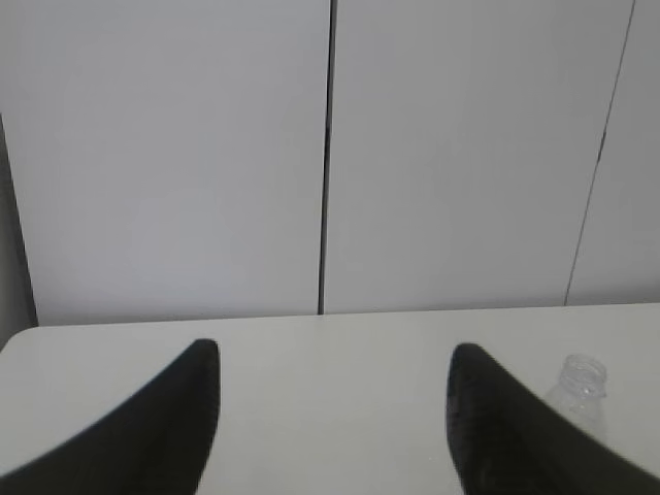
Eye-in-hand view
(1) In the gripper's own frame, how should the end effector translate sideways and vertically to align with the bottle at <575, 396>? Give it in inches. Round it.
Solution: 7 inches right, 7 inches down
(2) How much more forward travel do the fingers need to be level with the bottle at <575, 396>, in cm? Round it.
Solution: 22 centimetres
